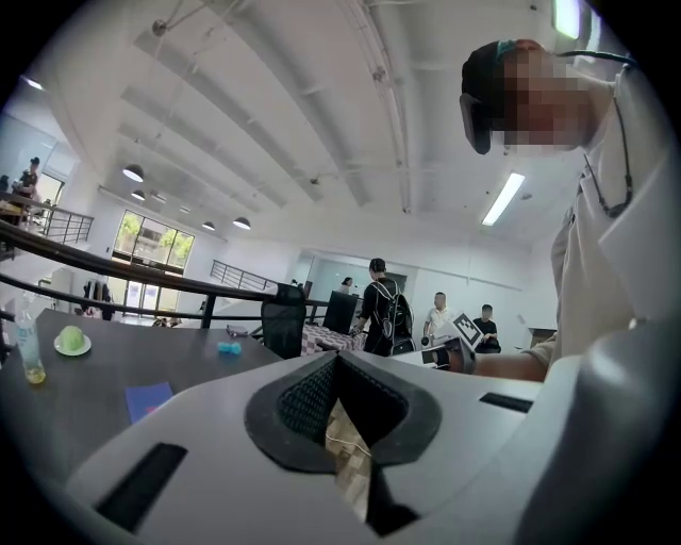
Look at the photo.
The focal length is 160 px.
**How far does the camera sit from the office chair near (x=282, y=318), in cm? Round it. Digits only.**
133

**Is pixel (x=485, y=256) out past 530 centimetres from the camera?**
No.

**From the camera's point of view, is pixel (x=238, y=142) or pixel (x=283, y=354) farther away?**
pixel (x=238, y=142)

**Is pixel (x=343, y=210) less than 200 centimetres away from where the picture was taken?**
No.

